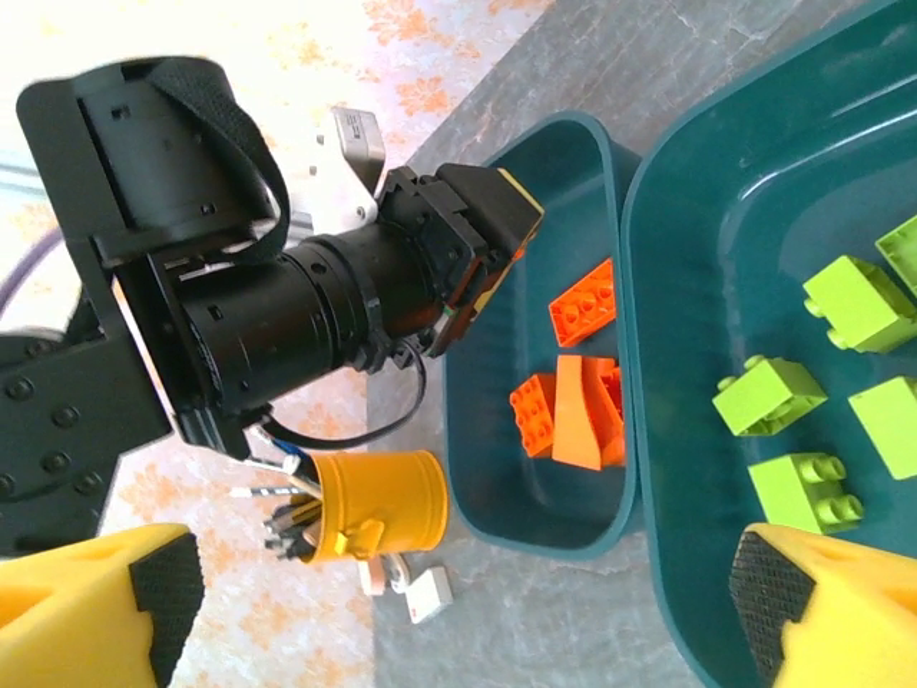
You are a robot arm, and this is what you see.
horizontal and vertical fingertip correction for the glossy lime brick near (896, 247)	17.1 cm right, 0.9 cm up
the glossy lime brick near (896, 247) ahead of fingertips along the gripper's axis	14.5 cm
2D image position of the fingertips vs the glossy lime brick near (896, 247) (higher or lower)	lower
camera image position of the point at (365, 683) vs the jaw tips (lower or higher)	lower
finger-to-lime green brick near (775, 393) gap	19.1 cm
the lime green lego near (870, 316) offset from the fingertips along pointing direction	12.0 cm
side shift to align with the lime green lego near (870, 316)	15.0 cm right
